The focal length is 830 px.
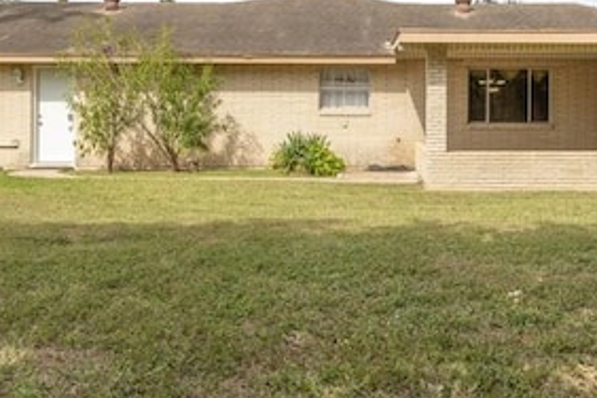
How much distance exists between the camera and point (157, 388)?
4244mm

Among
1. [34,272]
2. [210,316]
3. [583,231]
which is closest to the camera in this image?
[210,316]

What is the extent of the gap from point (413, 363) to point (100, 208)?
731cm

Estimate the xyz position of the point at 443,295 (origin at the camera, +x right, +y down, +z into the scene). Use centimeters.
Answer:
(102, 67, 583)

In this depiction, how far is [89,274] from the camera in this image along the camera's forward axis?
6.80 m

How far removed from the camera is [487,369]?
4.31 m

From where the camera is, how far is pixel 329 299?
19.0ft

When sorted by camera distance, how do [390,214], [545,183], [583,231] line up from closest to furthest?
[583,231] → [390,214] → [545,183]

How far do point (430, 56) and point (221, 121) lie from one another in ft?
18.8

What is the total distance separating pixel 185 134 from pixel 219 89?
1479 millimetres

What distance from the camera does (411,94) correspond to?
1740 centimetres

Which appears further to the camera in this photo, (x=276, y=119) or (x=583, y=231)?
(x=276, y=119)

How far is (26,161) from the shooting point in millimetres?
18161

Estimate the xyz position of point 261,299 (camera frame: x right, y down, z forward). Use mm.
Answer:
(-240, 675, 5817)

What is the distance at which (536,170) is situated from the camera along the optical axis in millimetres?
13441

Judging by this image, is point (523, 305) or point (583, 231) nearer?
point (523, 305)

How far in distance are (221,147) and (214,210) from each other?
23.6ft

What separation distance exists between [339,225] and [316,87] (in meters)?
8.69

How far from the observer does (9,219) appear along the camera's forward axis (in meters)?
10.0

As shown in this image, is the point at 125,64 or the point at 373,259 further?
the point at 125,64

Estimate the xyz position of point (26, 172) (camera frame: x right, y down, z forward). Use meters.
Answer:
(-5.28, -0.56, 16.99)

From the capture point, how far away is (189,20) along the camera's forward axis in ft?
65.4

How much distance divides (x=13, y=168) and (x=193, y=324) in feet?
45.5
